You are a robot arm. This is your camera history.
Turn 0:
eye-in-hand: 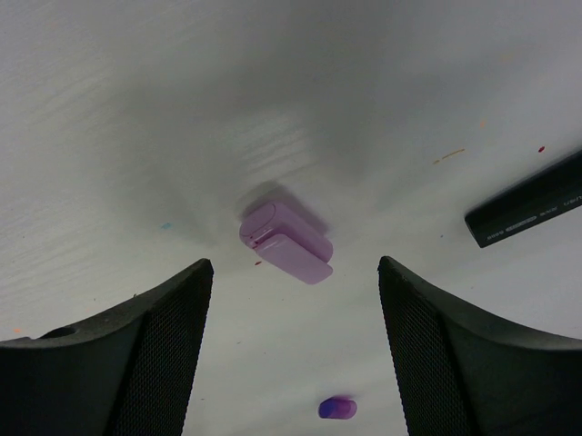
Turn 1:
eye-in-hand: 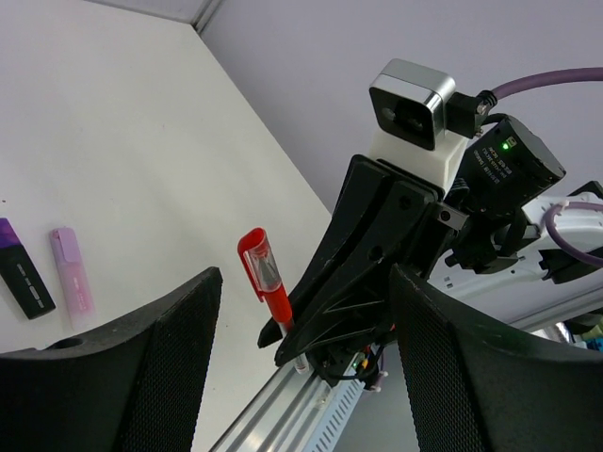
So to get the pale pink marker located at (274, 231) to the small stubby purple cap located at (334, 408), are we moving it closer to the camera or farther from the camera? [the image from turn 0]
farther
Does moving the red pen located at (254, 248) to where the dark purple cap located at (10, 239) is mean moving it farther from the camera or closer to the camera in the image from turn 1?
farther
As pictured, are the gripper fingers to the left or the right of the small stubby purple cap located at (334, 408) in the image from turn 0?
left
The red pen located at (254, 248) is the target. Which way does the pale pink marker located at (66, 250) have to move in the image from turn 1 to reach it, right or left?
right
